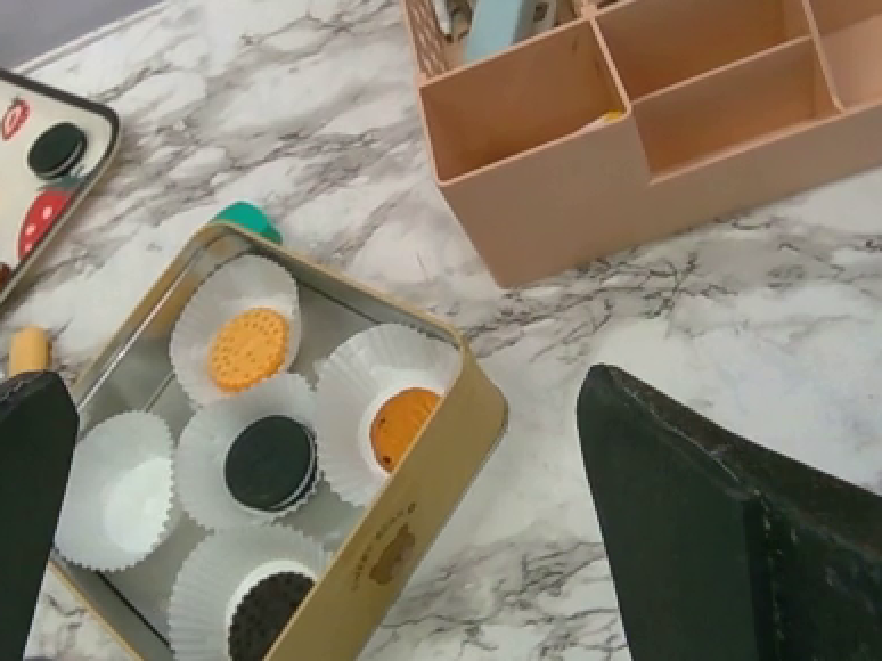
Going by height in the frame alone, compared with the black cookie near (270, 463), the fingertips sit higher.
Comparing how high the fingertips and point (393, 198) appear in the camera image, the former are lower.
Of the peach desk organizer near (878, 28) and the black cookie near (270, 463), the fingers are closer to the black cookie.
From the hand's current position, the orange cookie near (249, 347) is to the left.
